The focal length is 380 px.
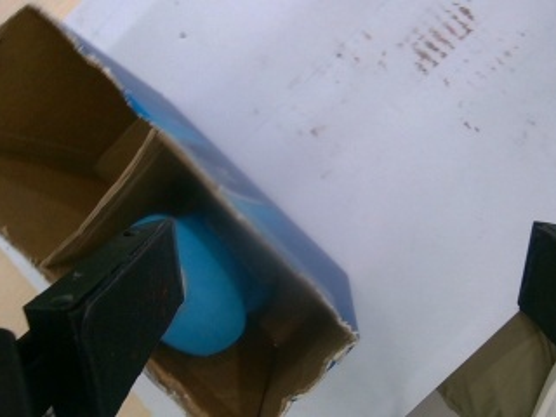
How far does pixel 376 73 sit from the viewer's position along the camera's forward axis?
0.345 m

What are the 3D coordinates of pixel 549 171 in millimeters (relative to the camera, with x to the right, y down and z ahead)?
(254, -35, 329)

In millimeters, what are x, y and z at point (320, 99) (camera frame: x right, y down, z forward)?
(41, -102, 351)

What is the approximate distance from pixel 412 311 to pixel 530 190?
6.24 inches

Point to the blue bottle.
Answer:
[204, 287]

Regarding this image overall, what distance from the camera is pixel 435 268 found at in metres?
0.343

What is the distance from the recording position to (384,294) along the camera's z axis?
348mm

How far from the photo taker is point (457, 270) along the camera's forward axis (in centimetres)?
34.0

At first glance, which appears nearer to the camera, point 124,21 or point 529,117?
point 529,117

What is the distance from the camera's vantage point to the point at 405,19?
341mm

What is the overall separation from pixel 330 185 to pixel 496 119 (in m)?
0.165

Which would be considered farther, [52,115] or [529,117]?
[529,117]

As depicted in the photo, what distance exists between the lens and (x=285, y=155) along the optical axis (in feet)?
1.165

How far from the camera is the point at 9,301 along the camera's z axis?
1.294 feet

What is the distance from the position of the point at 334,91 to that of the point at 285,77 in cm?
4.7

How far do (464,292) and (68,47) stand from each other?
364mm

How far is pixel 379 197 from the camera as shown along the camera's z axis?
347 mm
